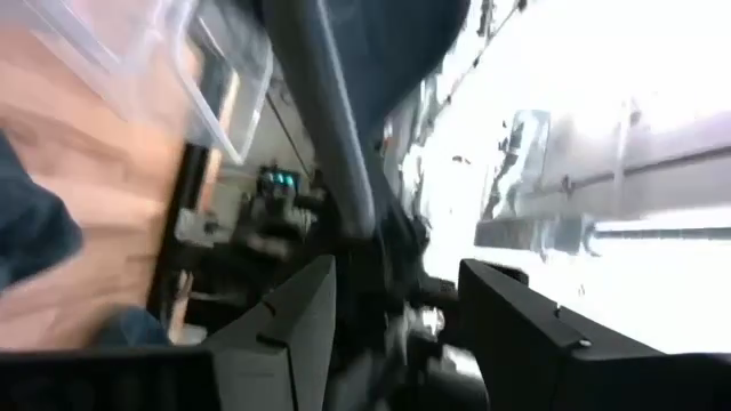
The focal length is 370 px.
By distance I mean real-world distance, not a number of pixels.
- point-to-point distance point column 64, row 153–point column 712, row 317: 306.7 centimeters.
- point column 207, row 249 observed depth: 67.4 centimeters.
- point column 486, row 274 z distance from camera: 9.2 centimeters.
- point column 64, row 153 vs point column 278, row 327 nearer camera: Point column 278, row 327.
